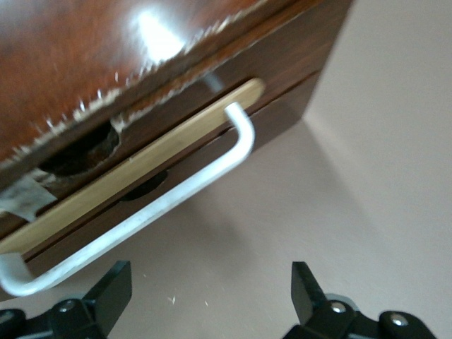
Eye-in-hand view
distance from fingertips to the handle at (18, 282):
11.0cm
